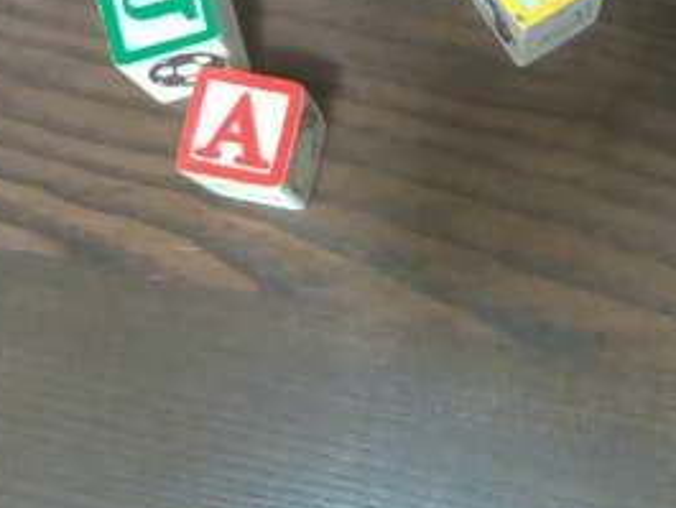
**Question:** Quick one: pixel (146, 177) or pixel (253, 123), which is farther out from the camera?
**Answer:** pixel (146, 177)

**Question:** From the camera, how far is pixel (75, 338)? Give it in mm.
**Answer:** about 269 mm

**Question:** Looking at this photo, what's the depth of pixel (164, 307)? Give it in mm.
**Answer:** about 265 mm

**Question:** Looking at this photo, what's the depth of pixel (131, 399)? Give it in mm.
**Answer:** about 263 mm

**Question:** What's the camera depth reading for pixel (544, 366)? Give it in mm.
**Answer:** about 240 mm

